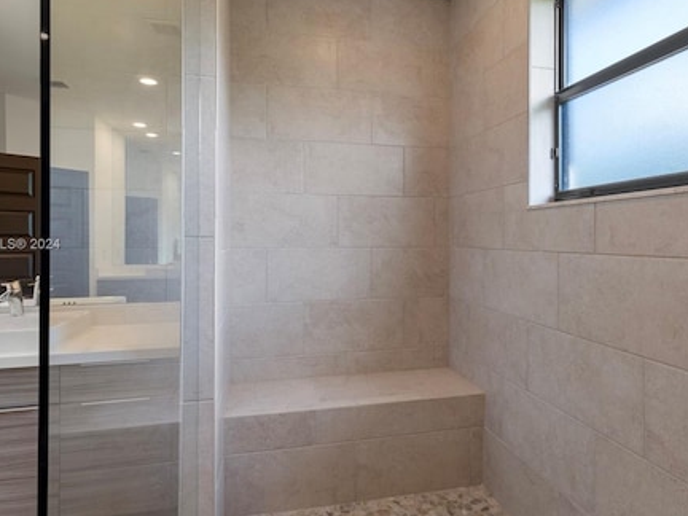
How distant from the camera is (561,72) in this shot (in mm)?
1675

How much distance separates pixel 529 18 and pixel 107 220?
5.97 feet

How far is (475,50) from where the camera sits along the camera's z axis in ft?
7.00

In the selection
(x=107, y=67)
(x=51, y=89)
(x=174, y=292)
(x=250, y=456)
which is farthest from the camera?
(x=250, y=456)

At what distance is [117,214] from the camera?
1.07 meters

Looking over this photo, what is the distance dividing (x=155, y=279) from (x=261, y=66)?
1507 millimetres

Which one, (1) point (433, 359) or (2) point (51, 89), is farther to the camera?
(1) point (433, 359)

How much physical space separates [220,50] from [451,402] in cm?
197

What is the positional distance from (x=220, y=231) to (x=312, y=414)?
97 centimetres

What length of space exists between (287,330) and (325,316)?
0.23 m

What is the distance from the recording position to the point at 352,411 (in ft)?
6.49

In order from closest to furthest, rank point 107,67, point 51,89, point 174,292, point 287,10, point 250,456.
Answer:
point 51,89 → point 107,67 → point 174,292 → point 250,456 → point 287,10

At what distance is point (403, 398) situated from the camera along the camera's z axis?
2.04 meters

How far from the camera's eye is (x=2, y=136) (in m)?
1.58

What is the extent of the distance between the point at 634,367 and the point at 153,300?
1.51 meters

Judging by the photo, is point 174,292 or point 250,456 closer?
point 174,292

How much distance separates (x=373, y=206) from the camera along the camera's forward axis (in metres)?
2.40

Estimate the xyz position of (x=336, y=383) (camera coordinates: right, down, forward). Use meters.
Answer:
(-0.03, 0.71, 2.29)

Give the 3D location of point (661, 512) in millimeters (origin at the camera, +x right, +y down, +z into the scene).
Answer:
(909, 723, 1108)

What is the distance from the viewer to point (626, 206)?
3.92 feet

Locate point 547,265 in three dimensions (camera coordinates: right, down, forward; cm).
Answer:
(83, 3, 158)

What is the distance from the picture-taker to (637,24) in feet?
4.26
